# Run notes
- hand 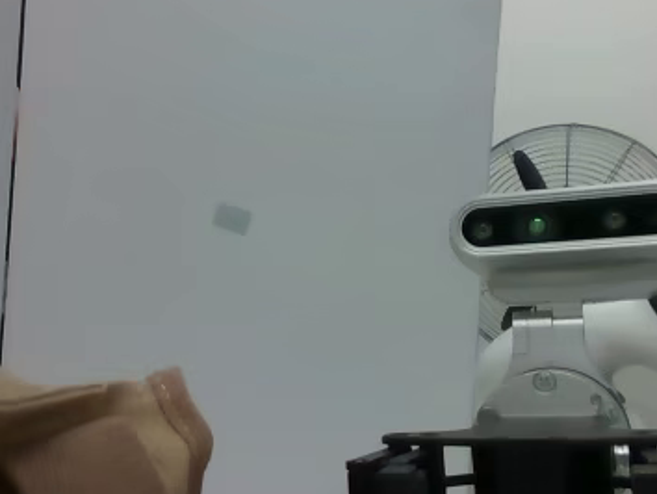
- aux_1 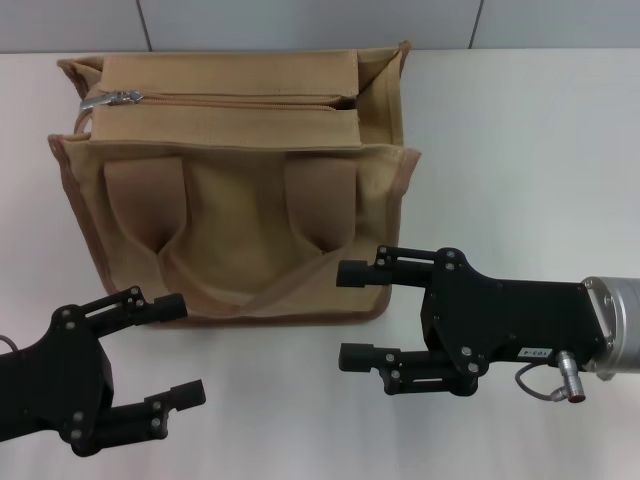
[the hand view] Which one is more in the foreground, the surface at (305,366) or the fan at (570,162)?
surface at (305,366)
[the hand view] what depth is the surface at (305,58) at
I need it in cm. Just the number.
90.7
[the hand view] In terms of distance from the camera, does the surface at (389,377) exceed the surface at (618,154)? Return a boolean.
false
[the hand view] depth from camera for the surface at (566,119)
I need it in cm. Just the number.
274.9
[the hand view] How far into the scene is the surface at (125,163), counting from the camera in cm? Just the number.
94.3
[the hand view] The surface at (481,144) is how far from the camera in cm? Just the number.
87.9
